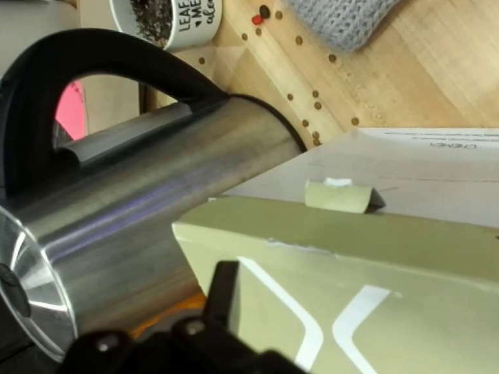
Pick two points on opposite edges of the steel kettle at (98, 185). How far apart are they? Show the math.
Actual size ≈ 21.8 cm
Edge pixels: (8, 304), (189, 65)
Size in the image = √((189 - 8)² + (304 - 65)²) = 300 px
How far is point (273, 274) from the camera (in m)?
0.206
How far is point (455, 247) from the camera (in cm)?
16.4
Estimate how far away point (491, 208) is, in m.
0.189
